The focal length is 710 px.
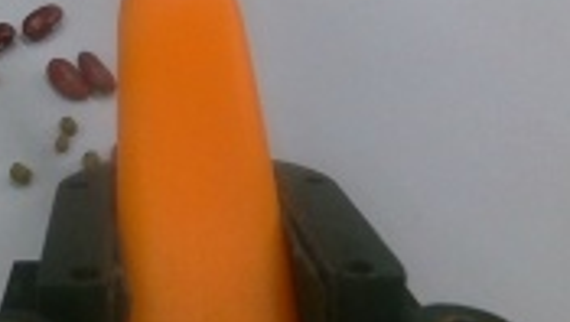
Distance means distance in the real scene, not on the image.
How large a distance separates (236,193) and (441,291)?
111 mm

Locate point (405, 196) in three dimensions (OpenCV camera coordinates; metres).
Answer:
(0.031, 0.010, 0.205)

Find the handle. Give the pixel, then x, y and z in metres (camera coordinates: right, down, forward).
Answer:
[193,196], at (-0.011, 0.004, 0.087)

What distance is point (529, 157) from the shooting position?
231 millimetres

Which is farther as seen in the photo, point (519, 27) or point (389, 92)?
point (519, 27)

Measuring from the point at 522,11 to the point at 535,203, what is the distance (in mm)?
96

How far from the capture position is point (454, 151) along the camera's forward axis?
0.223m

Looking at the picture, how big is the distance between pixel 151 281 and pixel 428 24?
0.203 metres

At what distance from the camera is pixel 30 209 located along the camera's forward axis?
16.4 centimetres

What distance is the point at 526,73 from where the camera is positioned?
0.259 m

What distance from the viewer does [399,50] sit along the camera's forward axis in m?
0.249

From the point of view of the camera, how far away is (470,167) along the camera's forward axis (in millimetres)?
220

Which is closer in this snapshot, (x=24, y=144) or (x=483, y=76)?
(x=24, y=144)

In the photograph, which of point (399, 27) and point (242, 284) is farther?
point (399, 27)

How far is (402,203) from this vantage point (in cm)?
20.2

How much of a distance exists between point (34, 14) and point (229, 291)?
15.0cm

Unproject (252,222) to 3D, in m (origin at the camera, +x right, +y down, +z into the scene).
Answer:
(-0.004, 0.008, 0.087)

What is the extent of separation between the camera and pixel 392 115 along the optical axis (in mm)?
226
